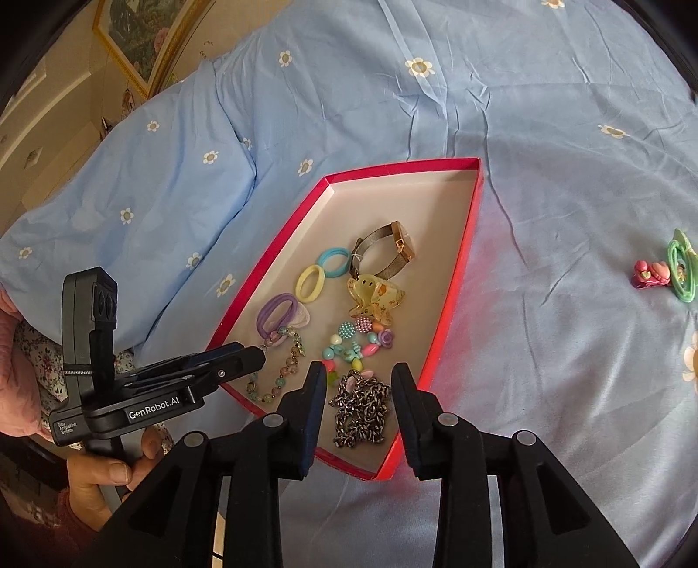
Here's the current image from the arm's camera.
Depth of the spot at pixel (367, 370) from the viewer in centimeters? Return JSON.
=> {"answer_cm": 18}
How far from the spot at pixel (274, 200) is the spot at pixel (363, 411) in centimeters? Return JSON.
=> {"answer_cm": 51}
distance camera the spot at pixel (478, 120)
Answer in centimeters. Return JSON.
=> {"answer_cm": 32}
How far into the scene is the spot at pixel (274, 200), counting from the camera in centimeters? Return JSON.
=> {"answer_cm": 54}
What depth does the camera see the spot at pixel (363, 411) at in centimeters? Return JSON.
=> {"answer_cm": 16}
